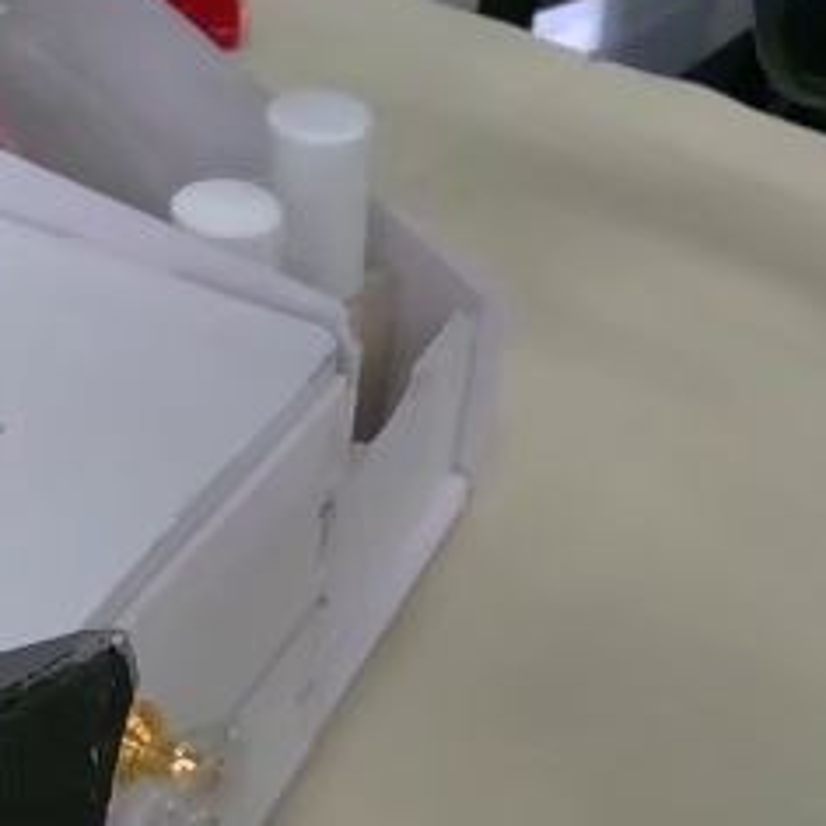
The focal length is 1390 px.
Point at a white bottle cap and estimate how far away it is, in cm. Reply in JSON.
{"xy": [222, 208], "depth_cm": 29.2}
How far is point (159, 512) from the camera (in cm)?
20.6
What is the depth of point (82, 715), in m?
0.091
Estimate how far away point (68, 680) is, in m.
0.089
